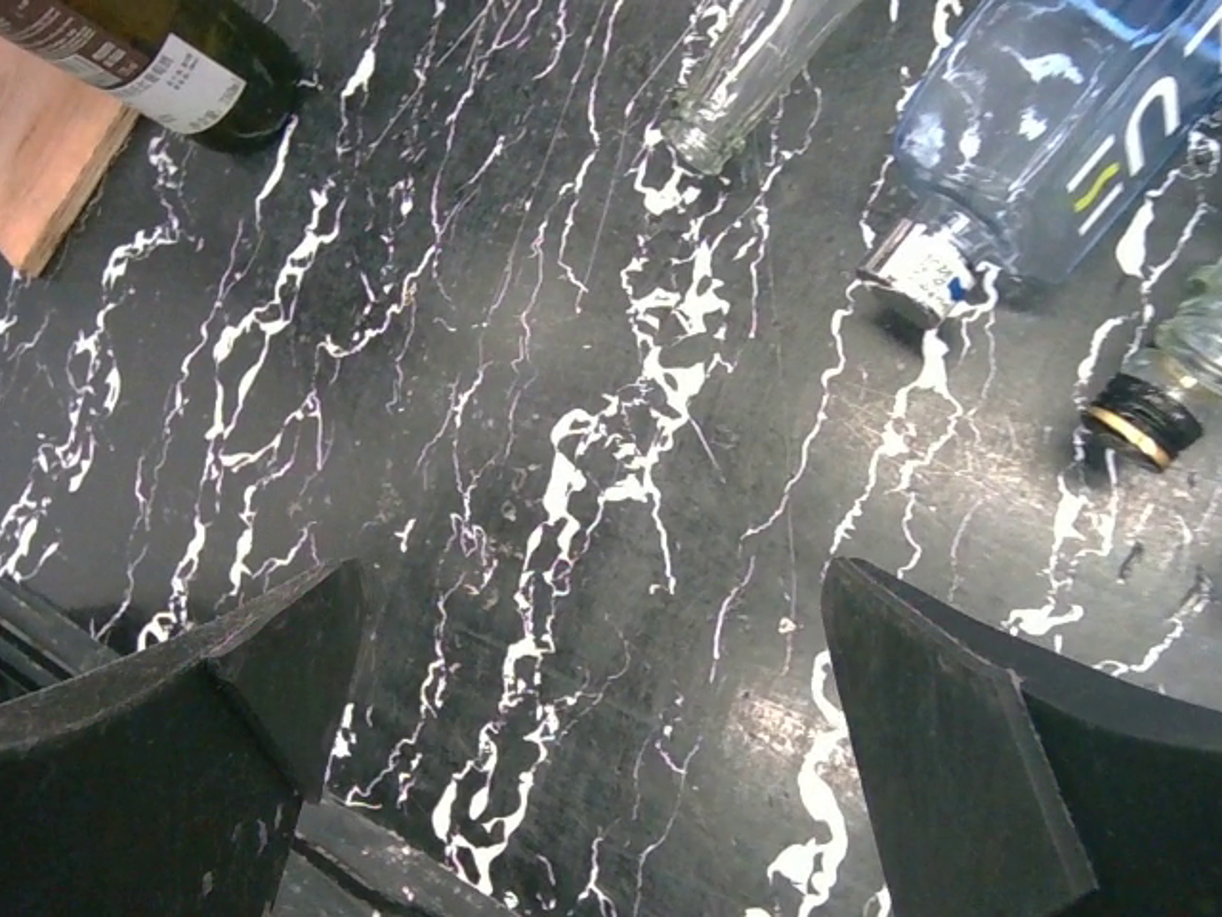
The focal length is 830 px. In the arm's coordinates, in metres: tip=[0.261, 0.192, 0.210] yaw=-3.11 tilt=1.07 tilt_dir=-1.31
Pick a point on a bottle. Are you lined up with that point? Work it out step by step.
Bottle: at (188, 58)
Going straight down, the gripper lands at: (784, 580)
Error right in the image ≈ -0.250 m
Error up in the image ≈ 0.243 m
Image right, in the arm's axes = (cos(yaw), sin(yaw)) = (cos(-3.11), sin(-3.11)) = (-1.000, -0.032)
Image up, in the arm's axes = (-sin(yaw), cos(yaw)) = (0.032, -1.000)
Move = error right · image right + error up · image up = -0.250 · (-1.000, -0.032) + 0.243 · (0.032, -1.000) = (0.258, -0.235) m
Target = tip + move = (0.261, 0.192) + (0.258, -0.235) = (0.519, -0.043) m
Length of the move = √(0.258² + (-0.235)²) = 0.349 m
Lined up (within 0.02 m)? 0.349 ≥ 0.02, so no
